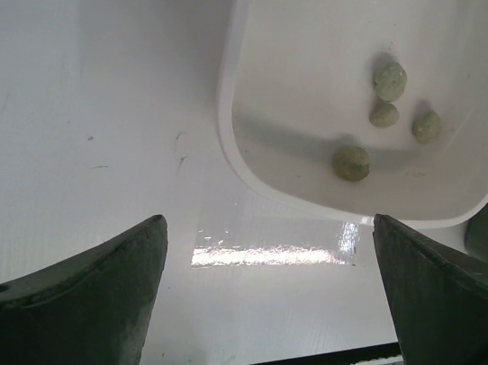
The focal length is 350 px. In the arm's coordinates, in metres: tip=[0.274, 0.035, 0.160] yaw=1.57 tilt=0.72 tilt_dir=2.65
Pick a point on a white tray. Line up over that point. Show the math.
White tray: pixel (471, 30)
Where the gripper would land: (201, 160)
Gap right in the image ≈ 0.278 m
Gap up in the image ≈ 0.111 m
Image right, in the arm's axes = (cos(yaw), sin(yaw)) = (cos(1.57), sin(1.57)) = (0.001, 1.000)
Image up, in the arm's axes = (-sin(yaw), cos(yaw)) = (-1.000, 0.001)
Move = gap right × image right + gap up × image up = 0.278 × (0.001, 1.000) + 0.111 × (-1.000, 0.001) = (-0.111, 0.278) m
New position = tip + move = (0.274, 0.035) + (-0.111, 0.278) = (0.163, 0.313) m
Length of the move = √((-0.111)² + 0.278²) = 0.299 m
Lined up to begin with (within 0.02 m)? 0.299 ≥ 0.02, so no
